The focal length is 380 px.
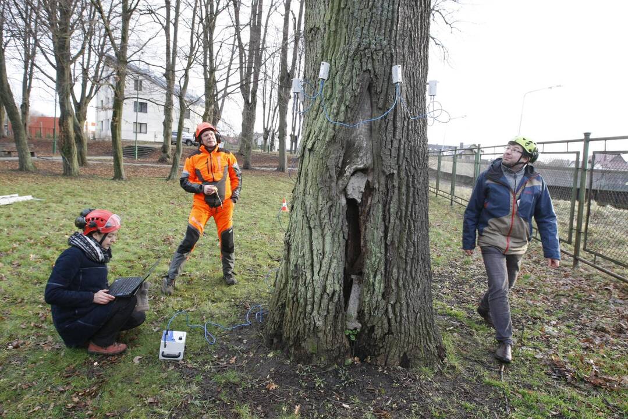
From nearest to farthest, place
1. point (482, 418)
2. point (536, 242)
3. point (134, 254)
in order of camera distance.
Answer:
point (482, 418)
point (134, 254)
point (536, 242)

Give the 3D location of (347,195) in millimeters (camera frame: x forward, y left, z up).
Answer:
(2941, -258, 105)

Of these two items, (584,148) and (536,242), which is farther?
(536,242)

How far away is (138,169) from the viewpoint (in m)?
18.6

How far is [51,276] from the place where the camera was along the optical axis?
2867 mm

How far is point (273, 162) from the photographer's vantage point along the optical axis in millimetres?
28672

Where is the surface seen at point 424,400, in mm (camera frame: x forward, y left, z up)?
(2695, -770, -1335)

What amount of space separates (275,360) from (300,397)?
1.43 ft

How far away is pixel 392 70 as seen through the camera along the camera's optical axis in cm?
286

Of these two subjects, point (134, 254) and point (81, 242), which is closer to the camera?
point (81, 242)

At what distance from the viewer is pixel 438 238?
7848mm

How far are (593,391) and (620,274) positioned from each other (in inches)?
135

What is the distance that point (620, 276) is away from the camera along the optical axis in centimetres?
504

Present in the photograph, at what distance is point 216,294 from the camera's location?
14.4ft

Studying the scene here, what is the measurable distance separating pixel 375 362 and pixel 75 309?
237 centimetres

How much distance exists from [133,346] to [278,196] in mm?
9655

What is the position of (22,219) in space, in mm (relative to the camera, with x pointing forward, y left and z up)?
(6953, 5258, -174)

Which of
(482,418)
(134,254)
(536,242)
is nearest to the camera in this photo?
(482,418)

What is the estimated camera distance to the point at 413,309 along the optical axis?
303 centimetres

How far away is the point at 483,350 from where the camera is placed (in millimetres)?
3393

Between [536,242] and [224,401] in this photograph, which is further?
[536,242]

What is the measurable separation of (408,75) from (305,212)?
1.32 m

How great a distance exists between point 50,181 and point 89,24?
5.02m
